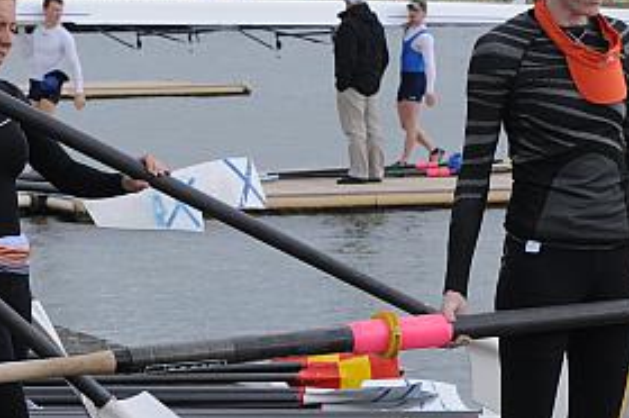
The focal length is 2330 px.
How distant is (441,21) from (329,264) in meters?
24.6

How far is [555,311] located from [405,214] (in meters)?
16.9

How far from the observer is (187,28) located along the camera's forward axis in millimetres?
32820

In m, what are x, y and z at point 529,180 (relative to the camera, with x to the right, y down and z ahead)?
(0.55, -0.07, 6.06)

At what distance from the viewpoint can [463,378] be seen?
14.4 m

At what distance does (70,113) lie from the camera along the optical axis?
4623 cm

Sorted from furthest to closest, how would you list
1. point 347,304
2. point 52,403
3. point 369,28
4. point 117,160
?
point 369,28 → point 347,304 → point 52,403 → point 117,160

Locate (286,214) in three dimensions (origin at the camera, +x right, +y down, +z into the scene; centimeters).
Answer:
(-27, 5, 2278)

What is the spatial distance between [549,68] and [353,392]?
5412 millimetres

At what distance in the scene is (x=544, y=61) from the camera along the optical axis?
6.03 metres

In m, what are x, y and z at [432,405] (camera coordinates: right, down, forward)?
(0.57, 0.94, 11.27)

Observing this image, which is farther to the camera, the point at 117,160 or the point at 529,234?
the point at 117,160

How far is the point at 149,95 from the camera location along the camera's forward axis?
51051 mm

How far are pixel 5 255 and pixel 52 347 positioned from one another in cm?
58

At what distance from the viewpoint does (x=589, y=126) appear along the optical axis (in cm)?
605

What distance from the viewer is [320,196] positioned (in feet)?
75.8

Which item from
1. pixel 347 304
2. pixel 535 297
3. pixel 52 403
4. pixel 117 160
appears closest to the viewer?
pixel 535 297

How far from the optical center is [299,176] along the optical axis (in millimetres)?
25787

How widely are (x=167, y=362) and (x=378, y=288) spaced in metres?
1.82

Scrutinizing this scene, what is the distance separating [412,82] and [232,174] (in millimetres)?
15464

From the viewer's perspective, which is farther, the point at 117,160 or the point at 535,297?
the point at 117,160

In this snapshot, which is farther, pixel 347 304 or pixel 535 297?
pixel 347 304

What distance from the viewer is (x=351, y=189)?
2352 centimetres
